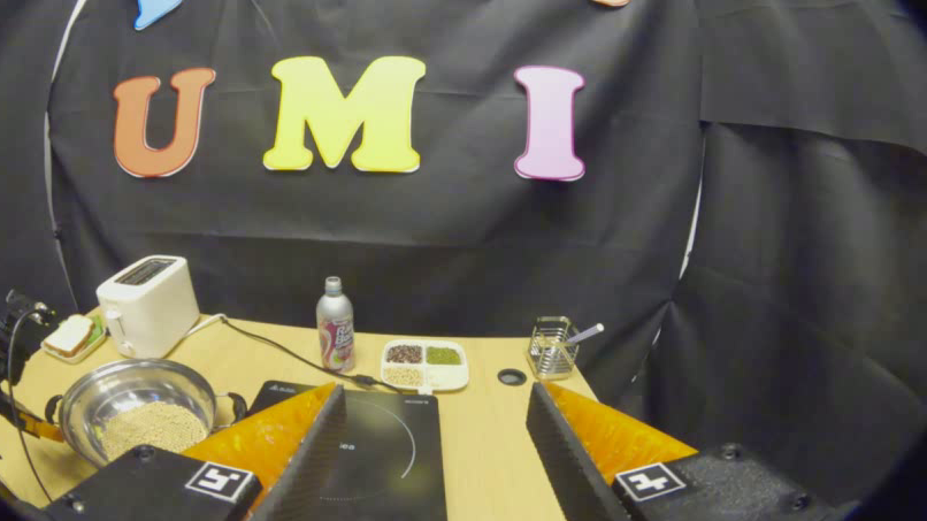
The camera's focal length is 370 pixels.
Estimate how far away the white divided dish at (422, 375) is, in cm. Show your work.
True size ≈ 15.5 cm
Opposite edges: (381, 366), (467, 366)
Size in the image = 467 - 381 = 86 px
Depth = focal length × true size / size in the image = 370 × 15.5 / 86 = 66.7 cm
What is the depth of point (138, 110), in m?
0.659
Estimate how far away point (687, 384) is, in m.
0.725
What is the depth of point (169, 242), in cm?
76.8
